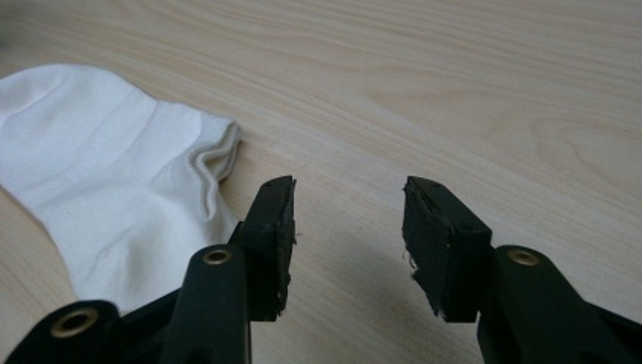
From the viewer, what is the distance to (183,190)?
13.9 cm

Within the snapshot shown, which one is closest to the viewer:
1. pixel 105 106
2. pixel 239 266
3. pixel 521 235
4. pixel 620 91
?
pixel 239 266

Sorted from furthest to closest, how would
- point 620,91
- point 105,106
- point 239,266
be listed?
point 105,106, point 620,91, point 239,266

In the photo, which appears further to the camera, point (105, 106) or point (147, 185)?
point (105, 106)

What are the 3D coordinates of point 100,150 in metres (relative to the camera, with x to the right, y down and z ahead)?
(-0.117, -0.016, 0.174)

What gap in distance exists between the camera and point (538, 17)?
0.183 meters

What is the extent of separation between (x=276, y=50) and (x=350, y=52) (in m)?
0.046

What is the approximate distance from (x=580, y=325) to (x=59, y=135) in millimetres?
233

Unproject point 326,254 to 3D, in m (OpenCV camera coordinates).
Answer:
(0.002, 0.029, 0.132)

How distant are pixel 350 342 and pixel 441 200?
65 millimetres

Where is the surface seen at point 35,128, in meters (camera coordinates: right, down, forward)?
(-0.161, -0.030, 0.184)

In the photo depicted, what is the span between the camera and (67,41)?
9.46 inches

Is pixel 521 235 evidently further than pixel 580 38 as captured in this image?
No

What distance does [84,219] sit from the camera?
13.9 centimetres

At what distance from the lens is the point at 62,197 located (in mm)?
150

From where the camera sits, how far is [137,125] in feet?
0.582

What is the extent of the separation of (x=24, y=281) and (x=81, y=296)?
4.4cm

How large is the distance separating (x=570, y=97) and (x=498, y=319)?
0.138 metres

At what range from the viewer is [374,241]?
5.18 inches

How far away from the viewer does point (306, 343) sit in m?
0.117

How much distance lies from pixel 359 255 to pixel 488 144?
7.7cm

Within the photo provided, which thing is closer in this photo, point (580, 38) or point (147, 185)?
point (147, 185)

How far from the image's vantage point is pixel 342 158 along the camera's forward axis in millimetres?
154
